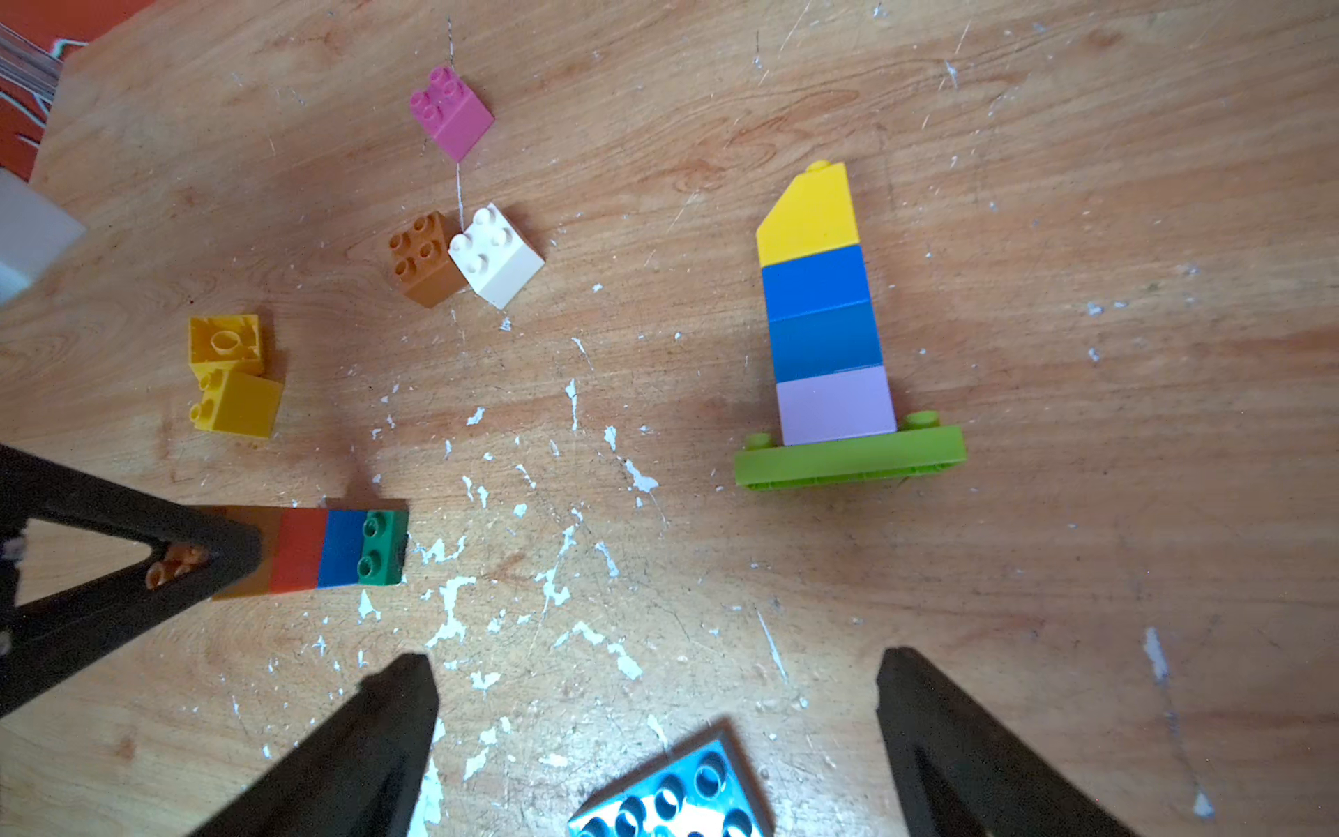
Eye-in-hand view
<question>Would you mind estimating how wide the lilac brick located at (839, 405) is?</question>
<answer>Around 19 millimeters</answer>
<question>The pink brick located at (448, 109) — depth?</question>
<answer>Around 253 millimeters</answer>
<question>How far is the lilac brick located at (839, 405) from me, looking through this camera?</question>
<answer>Around 143 millimeters</answer>
